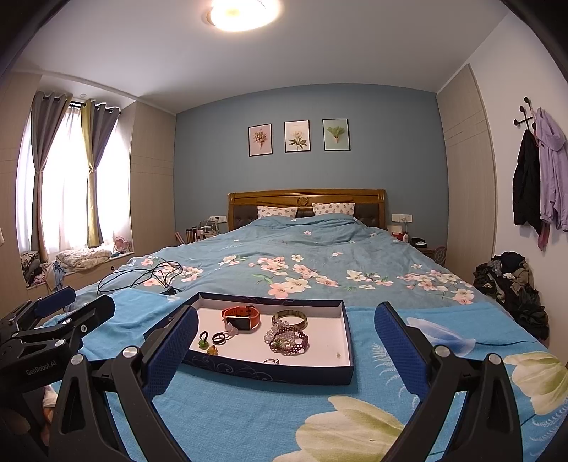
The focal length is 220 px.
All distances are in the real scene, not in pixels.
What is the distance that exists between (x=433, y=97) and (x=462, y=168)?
1072mm

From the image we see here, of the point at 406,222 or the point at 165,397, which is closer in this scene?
the point at 165,397

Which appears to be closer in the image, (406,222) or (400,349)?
(400,349)

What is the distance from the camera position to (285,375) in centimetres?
22.5

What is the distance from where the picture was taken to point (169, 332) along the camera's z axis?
77 mm

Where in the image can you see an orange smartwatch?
[241, 316]

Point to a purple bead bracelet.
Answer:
(287, 339)

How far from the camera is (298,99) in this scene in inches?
87.24

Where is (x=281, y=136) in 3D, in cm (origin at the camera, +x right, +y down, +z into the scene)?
(-4.3, -129.6, 235.0)

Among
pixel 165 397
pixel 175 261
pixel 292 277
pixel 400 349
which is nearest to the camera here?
pixel 400 349

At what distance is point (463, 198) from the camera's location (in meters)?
1.709

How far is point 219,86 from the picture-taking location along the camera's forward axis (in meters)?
2.049

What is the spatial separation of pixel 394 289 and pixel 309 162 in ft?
6.530

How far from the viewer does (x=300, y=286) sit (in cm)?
69.1

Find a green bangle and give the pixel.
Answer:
(289, 318)

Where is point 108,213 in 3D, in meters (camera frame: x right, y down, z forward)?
(-2.131, -0.391, 1.981)

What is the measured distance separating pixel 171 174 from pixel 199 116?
920 mm

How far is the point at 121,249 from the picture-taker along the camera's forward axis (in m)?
2.083

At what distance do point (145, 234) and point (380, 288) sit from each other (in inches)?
103.76

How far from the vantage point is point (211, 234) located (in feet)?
8.610
